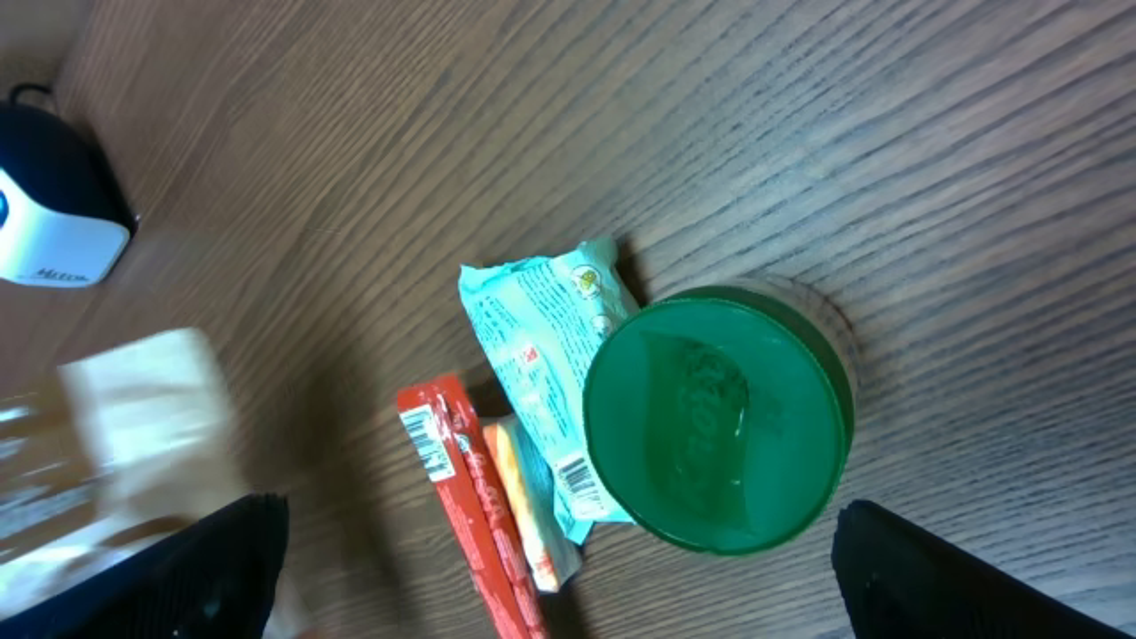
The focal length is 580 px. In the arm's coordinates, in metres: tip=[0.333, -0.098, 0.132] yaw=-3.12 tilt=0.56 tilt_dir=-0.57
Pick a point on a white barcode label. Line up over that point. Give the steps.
White barcode label: pixel (419, 419)
Spot straight below the gripper: (668, 430)
Offset right in the picture ≈ -0.125 m
Offset up in the picture ≈ -0.029 m
Picture right, in the arm's axes = (cos(yaw), sin(yaw)) = (cos(-3.12), sin(-3.12)) = (-1.000, -0.022)
Picture up, in the arm's axes = (-sin(yaw), cos(yaw)) = (0.022, -1.000)
Move = offset right × picture right + offset up × picture up = -0.125 × (-1.000, -0.022) + (-0.029) × (0.022, -1.000) = (0.124, 0.032) m
Goal = tip + move = (0.333, -0.098) + (0.124, 0.032) = (0.457, -0.066) m
Length of the move = √(0.124² + 0.032²) = 0.128 m
Already lined up (within 0.02 m)? 0.128 ≥ 0.02, so no
